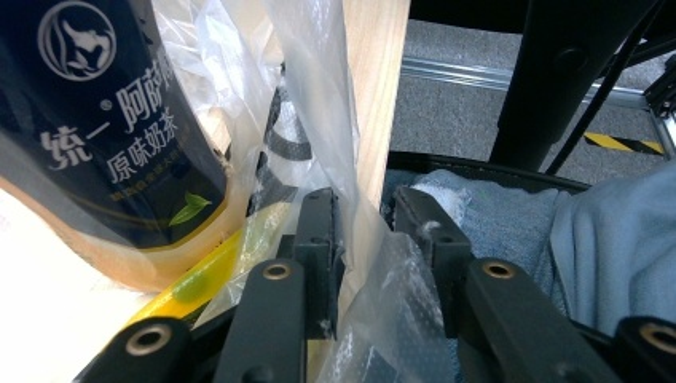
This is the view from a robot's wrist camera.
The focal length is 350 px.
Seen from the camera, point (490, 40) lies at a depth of 45.1 inches.
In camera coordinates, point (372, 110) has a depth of 7.3 inches.
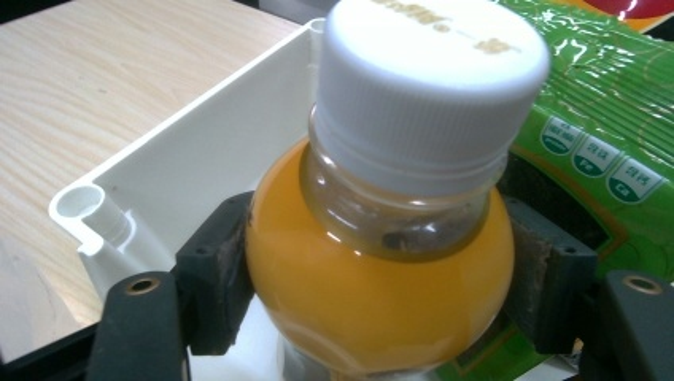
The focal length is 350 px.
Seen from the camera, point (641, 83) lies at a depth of 3.2 inches.
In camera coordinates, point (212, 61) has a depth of 13.4 inches.
